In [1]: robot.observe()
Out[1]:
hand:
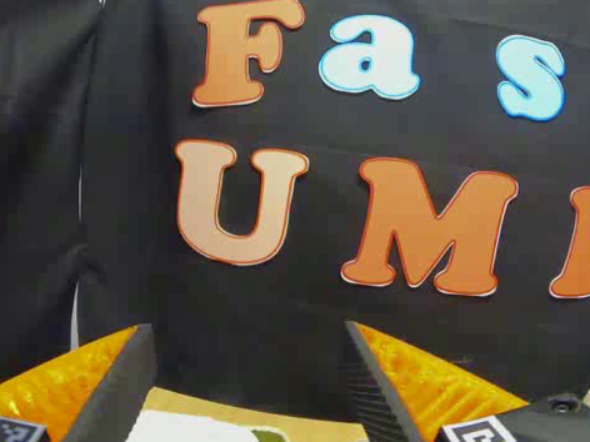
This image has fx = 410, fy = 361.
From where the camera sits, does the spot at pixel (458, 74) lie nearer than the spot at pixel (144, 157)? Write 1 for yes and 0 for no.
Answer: 1
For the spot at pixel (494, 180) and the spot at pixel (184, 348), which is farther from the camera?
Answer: spot at pixel (184, 348)
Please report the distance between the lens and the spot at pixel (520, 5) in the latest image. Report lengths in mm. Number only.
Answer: 772
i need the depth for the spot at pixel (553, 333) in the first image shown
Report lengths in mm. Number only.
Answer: 802
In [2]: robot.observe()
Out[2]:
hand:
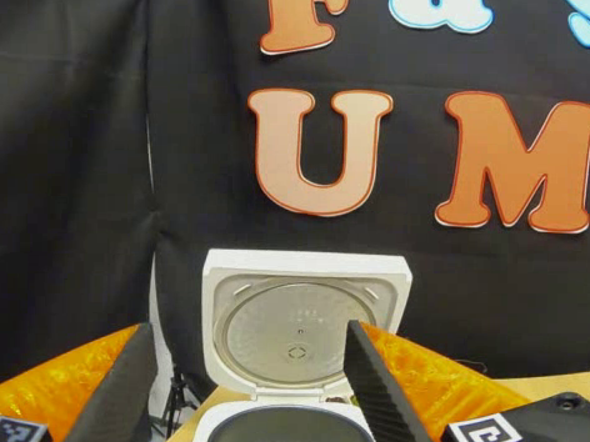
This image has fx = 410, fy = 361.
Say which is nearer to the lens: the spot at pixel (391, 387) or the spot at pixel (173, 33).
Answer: spot at pixel (391, 387)
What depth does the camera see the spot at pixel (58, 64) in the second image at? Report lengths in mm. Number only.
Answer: 632
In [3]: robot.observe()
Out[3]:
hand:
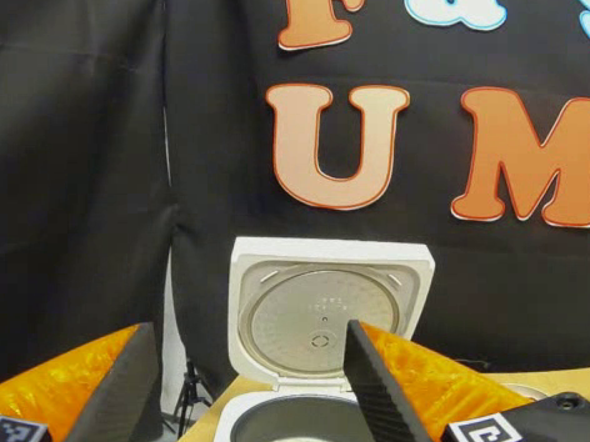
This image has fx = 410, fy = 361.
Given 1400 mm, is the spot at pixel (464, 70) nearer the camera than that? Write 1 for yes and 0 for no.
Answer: 1
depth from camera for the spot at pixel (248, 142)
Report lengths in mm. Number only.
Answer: 968
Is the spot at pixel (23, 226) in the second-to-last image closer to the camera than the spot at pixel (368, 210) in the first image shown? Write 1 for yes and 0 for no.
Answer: 1
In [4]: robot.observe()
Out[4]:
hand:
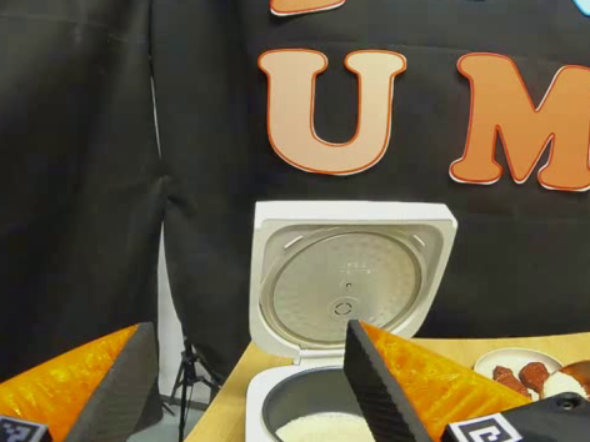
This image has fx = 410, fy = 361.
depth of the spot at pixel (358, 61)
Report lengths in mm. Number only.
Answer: 803
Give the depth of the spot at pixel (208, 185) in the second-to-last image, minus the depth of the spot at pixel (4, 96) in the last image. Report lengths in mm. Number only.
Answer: 545
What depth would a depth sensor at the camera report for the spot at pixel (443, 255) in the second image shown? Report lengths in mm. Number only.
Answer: 840
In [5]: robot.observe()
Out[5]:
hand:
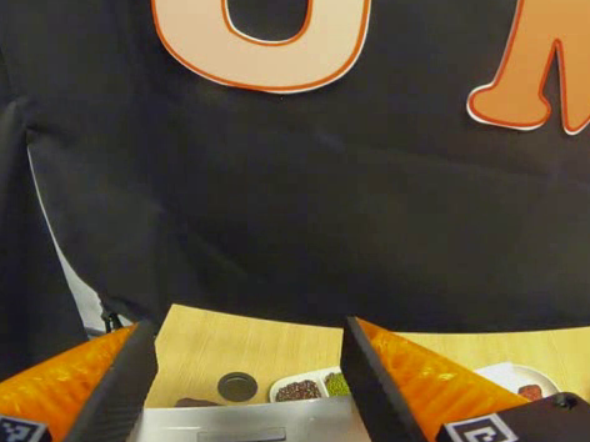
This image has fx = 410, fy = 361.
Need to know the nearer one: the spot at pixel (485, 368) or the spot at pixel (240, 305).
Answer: spot at pixel (485, 368)
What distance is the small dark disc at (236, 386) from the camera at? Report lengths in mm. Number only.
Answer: 524
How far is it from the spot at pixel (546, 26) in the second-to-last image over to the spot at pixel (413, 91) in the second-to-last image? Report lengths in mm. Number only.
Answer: 388
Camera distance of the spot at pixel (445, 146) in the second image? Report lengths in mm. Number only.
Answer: 791
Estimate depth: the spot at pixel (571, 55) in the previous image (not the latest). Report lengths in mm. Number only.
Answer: 678
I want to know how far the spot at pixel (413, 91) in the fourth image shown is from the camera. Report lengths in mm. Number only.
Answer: 795
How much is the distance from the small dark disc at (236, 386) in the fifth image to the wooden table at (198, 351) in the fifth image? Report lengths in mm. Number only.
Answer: 90
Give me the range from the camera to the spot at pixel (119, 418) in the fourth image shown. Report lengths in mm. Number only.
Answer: 105
